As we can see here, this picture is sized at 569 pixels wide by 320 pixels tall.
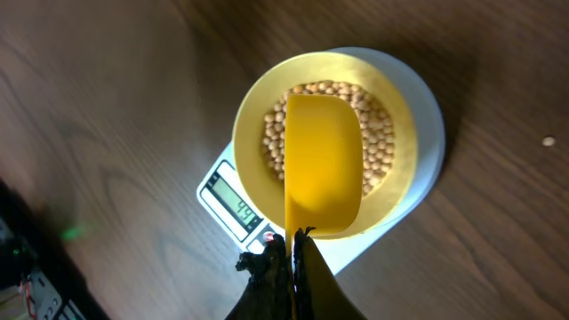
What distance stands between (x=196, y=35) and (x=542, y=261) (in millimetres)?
361

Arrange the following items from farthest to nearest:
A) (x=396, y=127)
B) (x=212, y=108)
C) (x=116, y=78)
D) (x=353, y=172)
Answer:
(x=116, y=78)
(x=212, y=108)
(x=396, y=127)
(x=353, y=172)

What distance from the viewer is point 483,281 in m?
0.23

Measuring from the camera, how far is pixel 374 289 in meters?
0.26

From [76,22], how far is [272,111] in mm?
316

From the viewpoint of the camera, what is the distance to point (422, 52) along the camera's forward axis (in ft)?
0.75

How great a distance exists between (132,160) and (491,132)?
364mm

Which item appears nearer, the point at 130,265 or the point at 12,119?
the point at 130,265

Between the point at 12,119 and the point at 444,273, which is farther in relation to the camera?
the point at 12,119

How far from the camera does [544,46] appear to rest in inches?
7.93

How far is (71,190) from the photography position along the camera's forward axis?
0.39 metres

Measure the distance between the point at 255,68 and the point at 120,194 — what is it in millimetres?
236

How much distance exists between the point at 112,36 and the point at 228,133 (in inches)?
7.59

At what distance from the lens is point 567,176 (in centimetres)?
20.4

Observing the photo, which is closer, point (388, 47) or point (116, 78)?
point (388, 47)

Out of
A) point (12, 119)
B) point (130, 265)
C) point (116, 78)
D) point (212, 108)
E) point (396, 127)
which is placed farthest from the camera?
point (12, 119)

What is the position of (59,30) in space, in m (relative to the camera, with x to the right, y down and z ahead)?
(-0.288, -0.165, 0.370)

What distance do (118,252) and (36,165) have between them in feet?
0.61

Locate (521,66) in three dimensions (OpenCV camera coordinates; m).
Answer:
(0.173, -0.067, 0.207)

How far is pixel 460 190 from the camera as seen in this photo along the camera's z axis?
0.23 m

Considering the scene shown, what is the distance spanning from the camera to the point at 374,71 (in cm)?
16.5

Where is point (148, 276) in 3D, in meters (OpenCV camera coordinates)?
(-0.166, 0.148, 0.359)

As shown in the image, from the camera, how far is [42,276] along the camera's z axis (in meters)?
0.40
